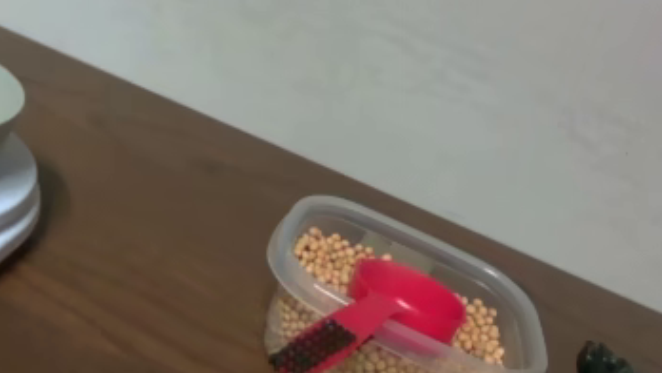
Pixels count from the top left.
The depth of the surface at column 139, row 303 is fourteen inches.
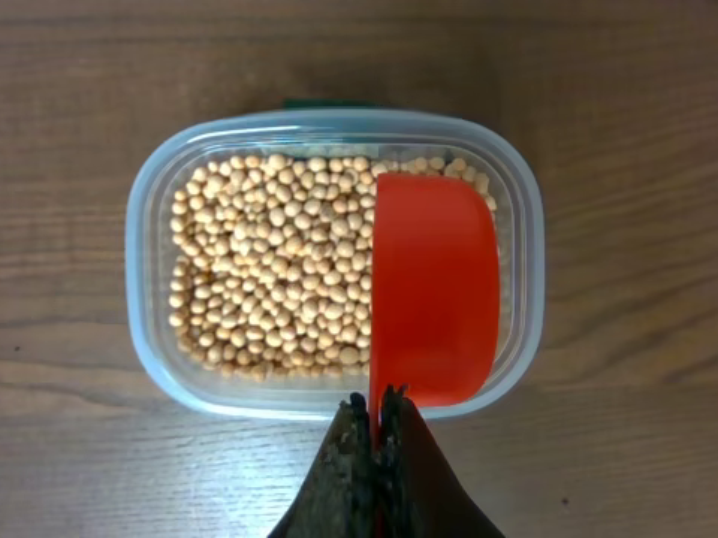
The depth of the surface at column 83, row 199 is ten inches.
